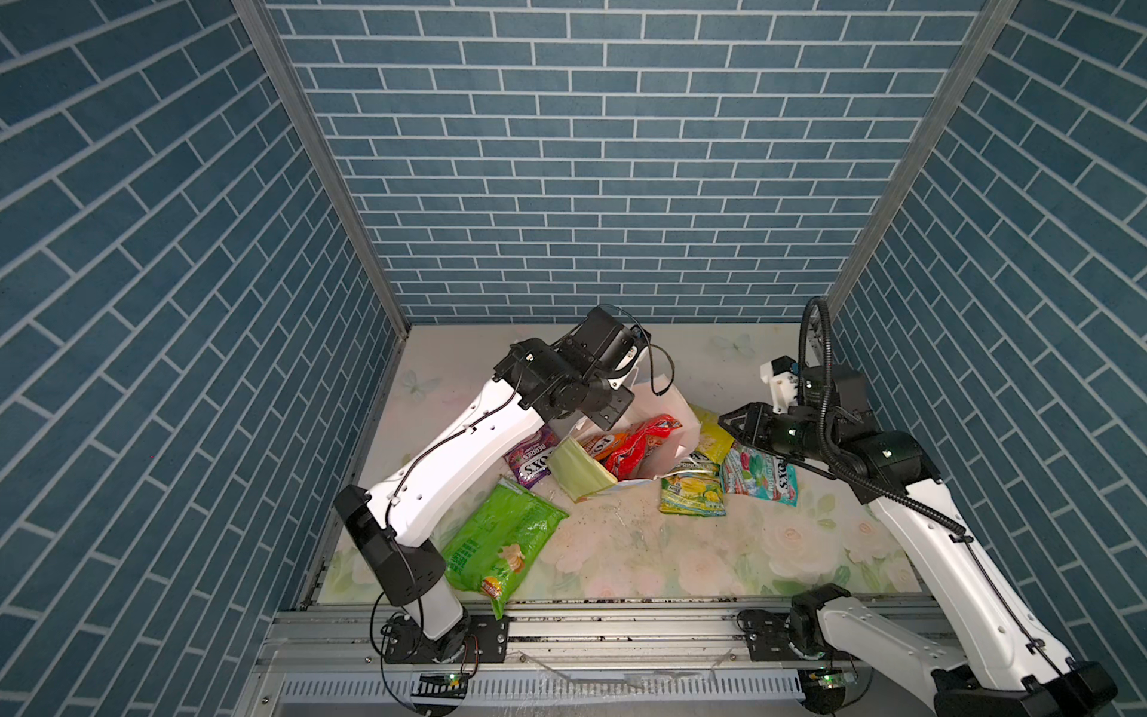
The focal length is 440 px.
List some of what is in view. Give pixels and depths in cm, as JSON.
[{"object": "purple Fox's candy bag", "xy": [529, 461], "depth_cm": 94.3}, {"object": "bright green snack packet", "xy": [502, 541], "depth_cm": 82.5}, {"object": "aluminium mounting rail", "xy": [555, 662], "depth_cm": 73.8}]
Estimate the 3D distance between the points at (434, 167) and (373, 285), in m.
0.37
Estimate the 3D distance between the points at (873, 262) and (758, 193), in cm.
34.4
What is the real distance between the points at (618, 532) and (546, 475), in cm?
18.7
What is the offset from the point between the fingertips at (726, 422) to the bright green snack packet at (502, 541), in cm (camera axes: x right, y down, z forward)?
-39.1, 23.6, 9.6
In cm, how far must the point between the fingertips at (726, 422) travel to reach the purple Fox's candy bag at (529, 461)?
43.2
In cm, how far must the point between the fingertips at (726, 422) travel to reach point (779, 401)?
10.5
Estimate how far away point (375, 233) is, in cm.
104.8
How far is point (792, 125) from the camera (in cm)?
86.0
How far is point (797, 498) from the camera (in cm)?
91.9
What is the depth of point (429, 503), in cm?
42.3
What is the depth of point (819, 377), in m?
0.54
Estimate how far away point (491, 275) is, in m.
1.13
